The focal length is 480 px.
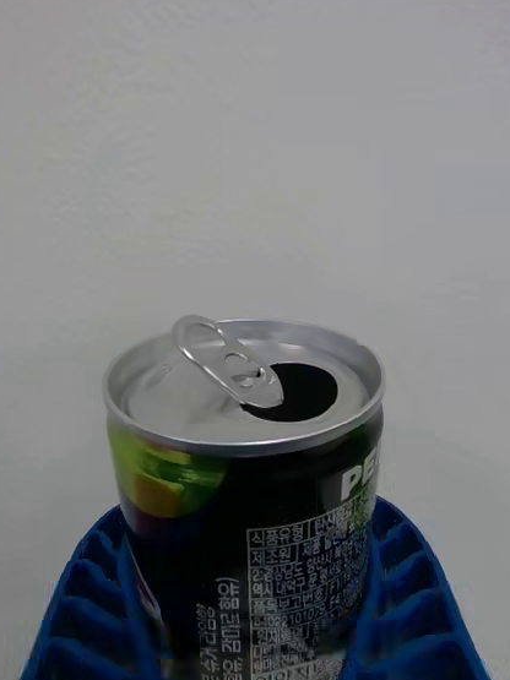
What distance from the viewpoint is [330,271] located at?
0.19 meters

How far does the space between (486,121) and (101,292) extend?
0.532 feet

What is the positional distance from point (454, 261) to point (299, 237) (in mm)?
67

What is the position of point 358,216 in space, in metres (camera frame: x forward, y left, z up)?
(0.186, -0.040, 0.048)

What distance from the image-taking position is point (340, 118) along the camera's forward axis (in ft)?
0.58

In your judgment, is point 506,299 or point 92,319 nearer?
point 92,319

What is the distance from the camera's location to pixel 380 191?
0.608 feet

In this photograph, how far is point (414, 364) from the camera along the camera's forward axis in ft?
0.69

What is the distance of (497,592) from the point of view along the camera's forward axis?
26.3 centimetres

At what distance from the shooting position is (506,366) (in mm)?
219

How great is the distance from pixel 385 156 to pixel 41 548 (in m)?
0.21

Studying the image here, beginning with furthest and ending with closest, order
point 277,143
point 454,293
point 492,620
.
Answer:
1. point 492,620
2. point 454,293
3. point 277,143

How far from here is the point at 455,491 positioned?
0.773 ft

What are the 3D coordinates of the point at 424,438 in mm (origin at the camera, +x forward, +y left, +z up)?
(222, -79, -46)

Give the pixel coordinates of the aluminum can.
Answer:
(253, 505)

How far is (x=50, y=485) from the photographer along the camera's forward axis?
19.5 centimetres

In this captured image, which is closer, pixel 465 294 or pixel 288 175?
pixel 288 175

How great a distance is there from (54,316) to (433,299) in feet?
0.50
